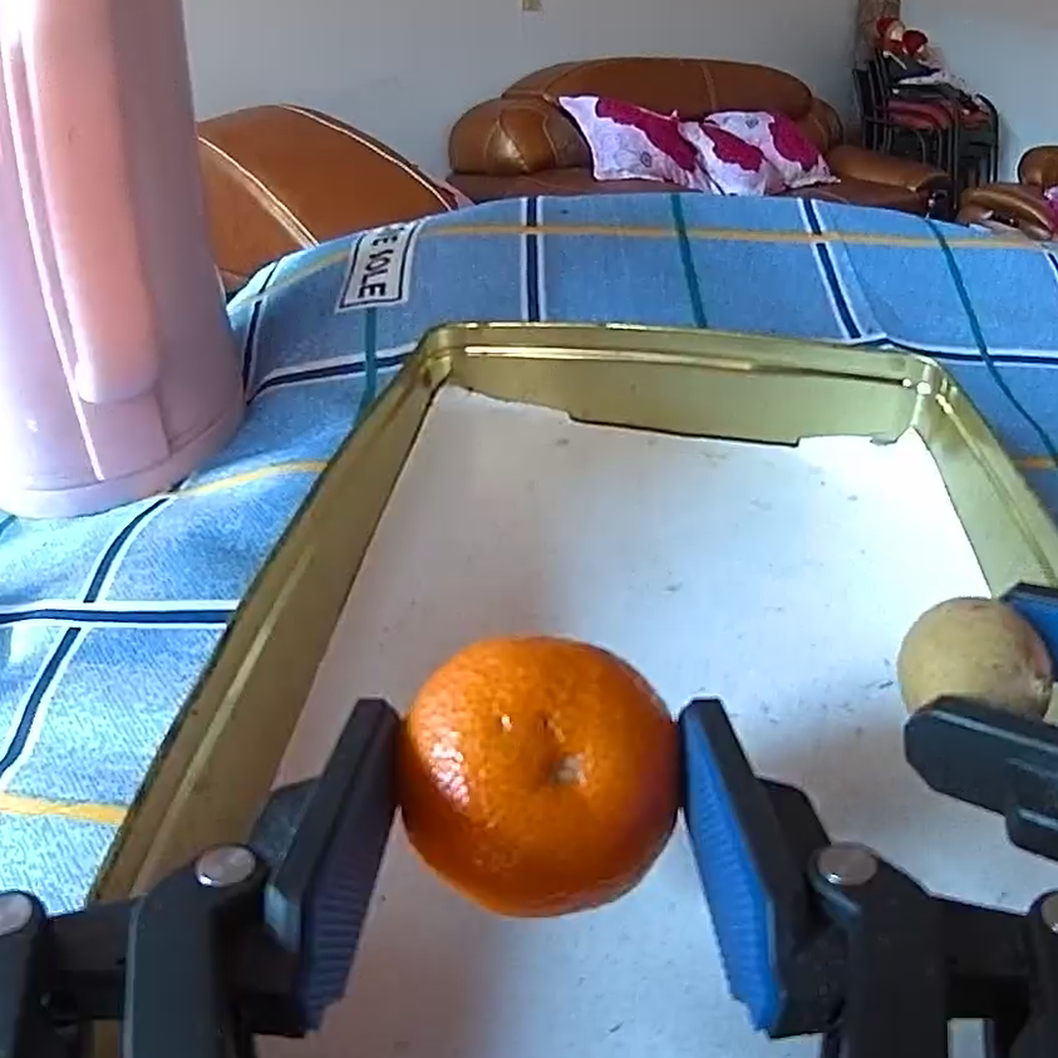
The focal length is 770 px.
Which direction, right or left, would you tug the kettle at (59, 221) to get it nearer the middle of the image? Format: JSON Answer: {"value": "right"}
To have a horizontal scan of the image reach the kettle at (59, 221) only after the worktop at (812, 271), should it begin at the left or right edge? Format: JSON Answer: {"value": "right"}
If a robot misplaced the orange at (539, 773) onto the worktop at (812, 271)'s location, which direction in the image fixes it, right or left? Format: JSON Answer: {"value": "left"}
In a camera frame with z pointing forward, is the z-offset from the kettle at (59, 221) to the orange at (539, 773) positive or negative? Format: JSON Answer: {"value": "negative"}
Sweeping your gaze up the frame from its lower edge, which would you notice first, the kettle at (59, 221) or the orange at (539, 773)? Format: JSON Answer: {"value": "the orange"}
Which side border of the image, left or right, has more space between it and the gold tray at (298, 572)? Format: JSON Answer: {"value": "right"}
